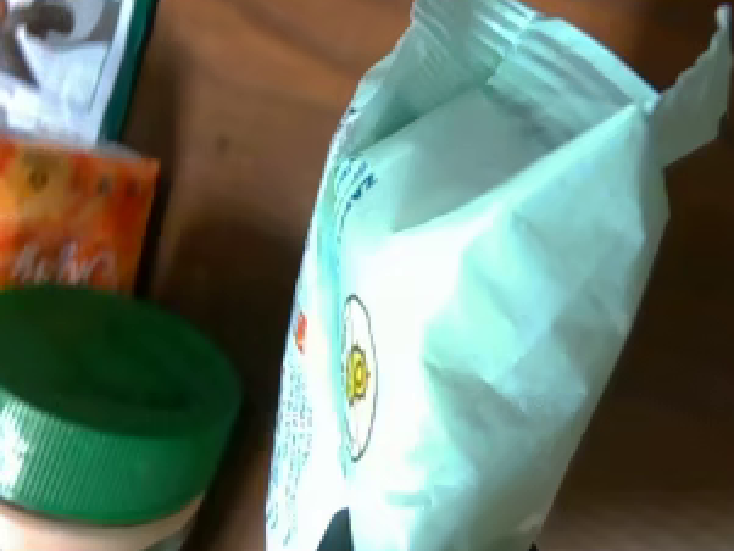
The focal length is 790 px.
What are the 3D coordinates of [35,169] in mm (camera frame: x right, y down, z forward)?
(-83, -27, 204)

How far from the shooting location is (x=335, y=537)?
84 millimetres

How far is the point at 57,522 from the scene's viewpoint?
0.170 metres

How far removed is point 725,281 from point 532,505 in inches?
3.30

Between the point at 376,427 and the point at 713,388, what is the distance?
0.087 m

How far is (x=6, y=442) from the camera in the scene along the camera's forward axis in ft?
0.547

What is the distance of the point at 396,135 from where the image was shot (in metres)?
0.095

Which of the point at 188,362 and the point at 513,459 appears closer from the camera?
the point at 513,459

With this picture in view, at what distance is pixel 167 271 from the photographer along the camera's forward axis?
230mm

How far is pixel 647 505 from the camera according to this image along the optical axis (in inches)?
5.70

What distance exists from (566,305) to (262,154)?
149mm

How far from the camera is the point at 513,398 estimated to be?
0.223 ft

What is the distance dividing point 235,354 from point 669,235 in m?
0.118

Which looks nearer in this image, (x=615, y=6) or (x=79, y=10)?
(x=615, y=6)

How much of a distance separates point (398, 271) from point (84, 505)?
0.409ft

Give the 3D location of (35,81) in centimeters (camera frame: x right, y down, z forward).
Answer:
(-9.9, -5.8, 24.3)

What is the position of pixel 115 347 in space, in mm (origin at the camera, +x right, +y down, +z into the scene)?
(-60, 17, 194)

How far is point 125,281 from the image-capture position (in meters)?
0.230

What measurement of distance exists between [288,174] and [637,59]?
0.296 feet

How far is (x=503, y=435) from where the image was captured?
0.223 ft

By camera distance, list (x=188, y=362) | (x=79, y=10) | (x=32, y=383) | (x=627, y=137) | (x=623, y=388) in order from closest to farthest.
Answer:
(x=627, y=137) < (x=623, y=388) < (x=32, y=383) < (x=188, y=362) < (x=79, y=10)

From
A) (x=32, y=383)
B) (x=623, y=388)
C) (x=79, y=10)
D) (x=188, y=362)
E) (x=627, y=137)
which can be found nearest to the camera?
(x=627, y=137)

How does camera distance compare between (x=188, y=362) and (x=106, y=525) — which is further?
(x=188, y=362)
